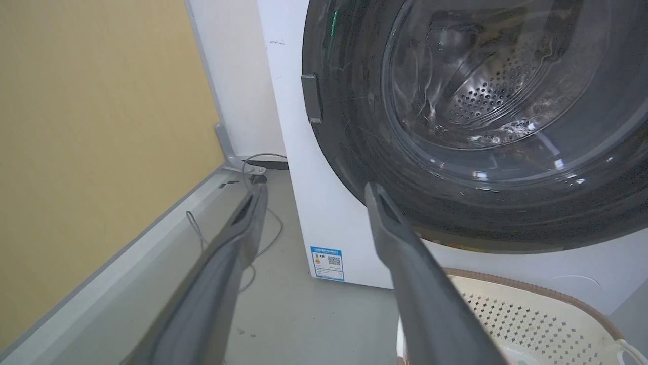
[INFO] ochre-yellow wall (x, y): (101, 126)
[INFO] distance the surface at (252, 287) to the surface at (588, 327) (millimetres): 656
